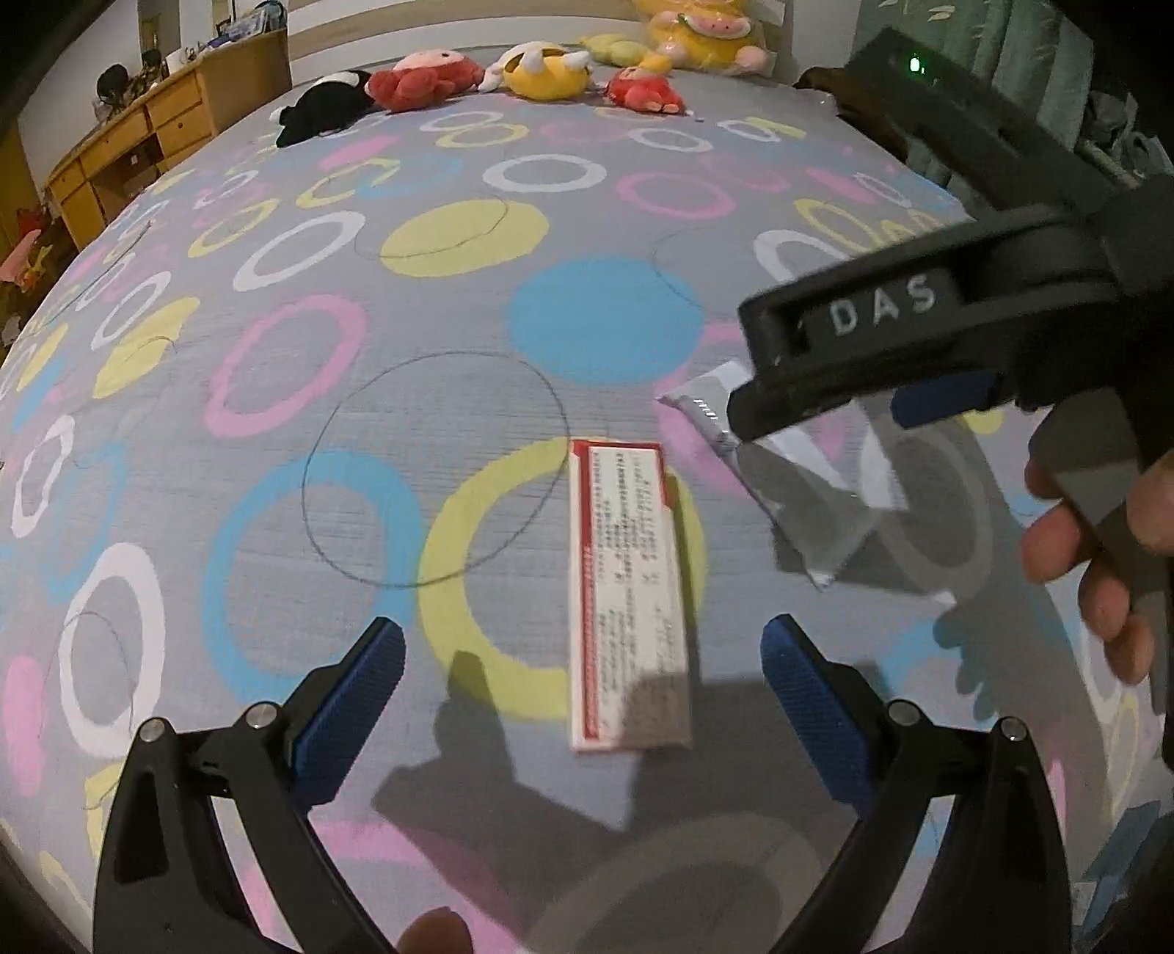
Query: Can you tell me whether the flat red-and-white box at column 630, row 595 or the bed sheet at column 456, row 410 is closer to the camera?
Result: The flat red-and-white box is closer to the camera.
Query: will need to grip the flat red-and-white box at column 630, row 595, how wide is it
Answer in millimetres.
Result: Around 33 millimetres across.
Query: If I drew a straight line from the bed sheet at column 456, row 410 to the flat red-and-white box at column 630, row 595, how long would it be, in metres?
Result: I'd say 0.107 metres.
